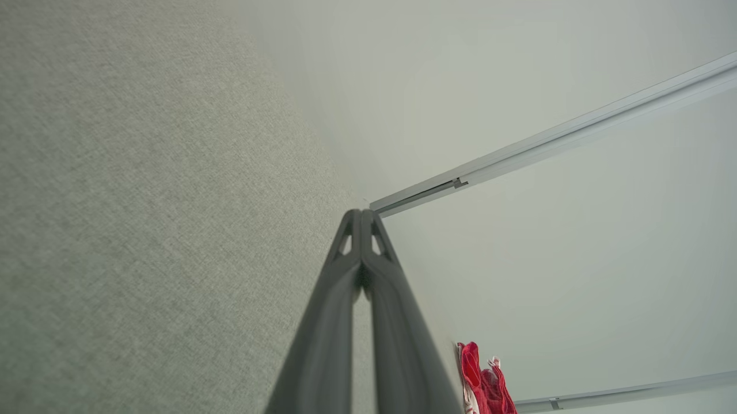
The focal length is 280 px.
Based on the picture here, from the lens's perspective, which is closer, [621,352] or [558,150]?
[558,150]

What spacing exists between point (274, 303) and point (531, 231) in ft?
2.361

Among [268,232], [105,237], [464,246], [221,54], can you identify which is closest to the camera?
[105,237]

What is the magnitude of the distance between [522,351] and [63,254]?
1164 millimetres

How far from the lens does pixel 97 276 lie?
0.418 feet

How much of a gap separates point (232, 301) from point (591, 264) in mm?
887

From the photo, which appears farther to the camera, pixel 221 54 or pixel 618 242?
pixel 618 242

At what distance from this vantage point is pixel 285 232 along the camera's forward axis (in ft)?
0.800

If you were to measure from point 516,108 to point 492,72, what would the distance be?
0.095 m

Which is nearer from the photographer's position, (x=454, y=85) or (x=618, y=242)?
(x=454, y=85)

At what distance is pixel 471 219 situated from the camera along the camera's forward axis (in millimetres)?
748

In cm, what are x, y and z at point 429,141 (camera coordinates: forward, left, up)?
(66.3, -14.2, 13.5)

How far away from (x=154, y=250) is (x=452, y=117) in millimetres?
602

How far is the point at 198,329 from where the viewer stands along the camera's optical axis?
157 millimetres

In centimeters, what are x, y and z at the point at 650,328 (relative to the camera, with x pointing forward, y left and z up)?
(79.4, -83.6, -38.5)

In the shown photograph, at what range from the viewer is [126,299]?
134 millimetres

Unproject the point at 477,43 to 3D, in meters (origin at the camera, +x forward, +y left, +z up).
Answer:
(0.550, -0.213, 0.308)

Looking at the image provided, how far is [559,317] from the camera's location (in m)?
0.844

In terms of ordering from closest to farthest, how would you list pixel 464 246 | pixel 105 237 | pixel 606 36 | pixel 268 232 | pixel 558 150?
pixel 105 237
pixel 268 232
pixel 606 36
pixel 558 150
pixel 464 246

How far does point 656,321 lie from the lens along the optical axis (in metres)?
0.779

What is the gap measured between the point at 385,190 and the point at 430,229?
0.565 ft

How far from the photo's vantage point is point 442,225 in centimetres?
77.2

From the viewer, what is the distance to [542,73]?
55.4cm
